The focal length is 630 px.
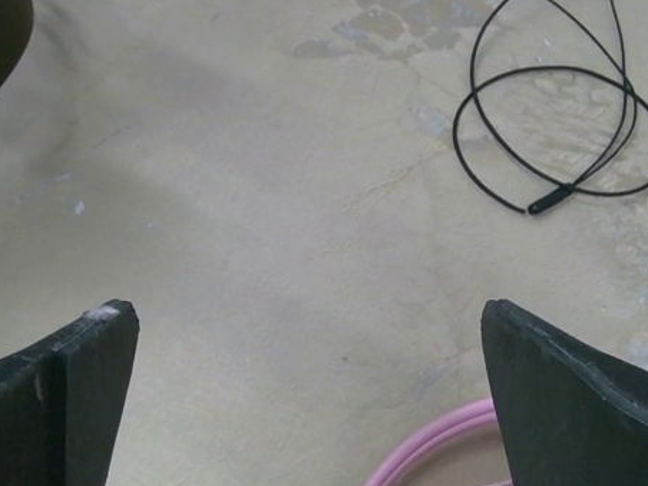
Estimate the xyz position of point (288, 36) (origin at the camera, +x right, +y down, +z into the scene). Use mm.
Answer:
(-20, -116, 350)

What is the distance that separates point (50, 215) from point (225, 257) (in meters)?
0.093

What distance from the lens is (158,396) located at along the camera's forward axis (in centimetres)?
26.8

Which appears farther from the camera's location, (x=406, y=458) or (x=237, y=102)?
(x=237, y=102)

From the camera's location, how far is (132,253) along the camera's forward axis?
29.7 centimetres

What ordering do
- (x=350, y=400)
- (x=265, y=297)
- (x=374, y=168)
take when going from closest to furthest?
(x=350, y=400)
(x=265, y=297)
(x=374, y=168)

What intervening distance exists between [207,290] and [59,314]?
0.069m

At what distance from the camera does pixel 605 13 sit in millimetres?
347

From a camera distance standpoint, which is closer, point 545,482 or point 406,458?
point 545,482

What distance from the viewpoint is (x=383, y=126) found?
0.321m

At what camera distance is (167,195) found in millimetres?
310

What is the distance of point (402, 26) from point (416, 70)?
3.2 centimetres

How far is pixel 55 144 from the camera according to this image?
0.326m

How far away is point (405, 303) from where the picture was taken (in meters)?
0.281

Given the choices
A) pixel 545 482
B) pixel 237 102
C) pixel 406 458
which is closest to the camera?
pixel 545 482

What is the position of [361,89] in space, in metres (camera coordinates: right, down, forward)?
(0.020, -0.081, 0.332)

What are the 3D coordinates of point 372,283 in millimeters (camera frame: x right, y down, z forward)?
(22, 18, 286)

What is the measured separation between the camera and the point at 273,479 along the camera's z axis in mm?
251

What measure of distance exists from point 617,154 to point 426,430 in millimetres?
174

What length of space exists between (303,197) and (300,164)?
19 millimetres

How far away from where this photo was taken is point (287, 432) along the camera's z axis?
259 mm

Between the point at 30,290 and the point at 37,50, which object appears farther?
the point at 37,50

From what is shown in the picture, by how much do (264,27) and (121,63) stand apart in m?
0.083
